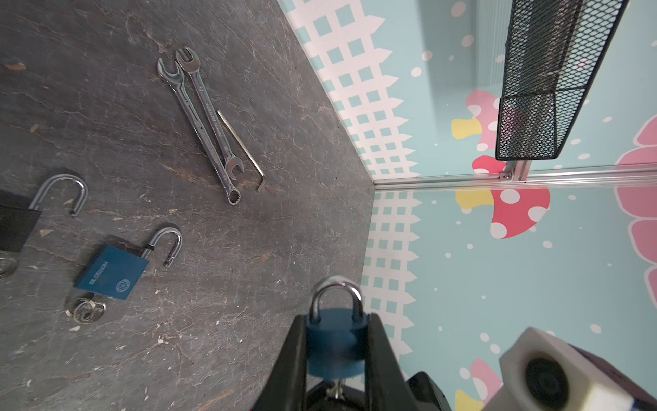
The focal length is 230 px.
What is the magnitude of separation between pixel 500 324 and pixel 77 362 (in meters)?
0.739

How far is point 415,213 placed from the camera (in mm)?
788

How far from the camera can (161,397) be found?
23.8 cm

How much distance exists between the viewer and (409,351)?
2.021ft

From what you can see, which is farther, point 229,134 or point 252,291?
point 252,291

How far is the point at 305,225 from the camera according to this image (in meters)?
0.464

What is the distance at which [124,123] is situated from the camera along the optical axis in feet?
0.704

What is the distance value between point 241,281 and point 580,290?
0.731 metres

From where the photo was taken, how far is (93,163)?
197 millimetres

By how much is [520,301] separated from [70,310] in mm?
786

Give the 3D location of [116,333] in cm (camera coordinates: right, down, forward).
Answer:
(-19.6, 11.5, 20.8)

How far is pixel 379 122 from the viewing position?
0.640 meters

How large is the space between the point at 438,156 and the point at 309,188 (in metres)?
0.446

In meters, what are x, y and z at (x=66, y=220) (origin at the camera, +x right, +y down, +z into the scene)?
(-0.212, 0.016, 0.183)

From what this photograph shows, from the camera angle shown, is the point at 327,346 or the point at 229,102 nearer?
the point at 327,346

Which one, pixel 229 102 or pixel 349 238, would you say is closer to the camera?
pixel 229 102

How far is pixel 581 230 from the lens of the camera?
574 mm
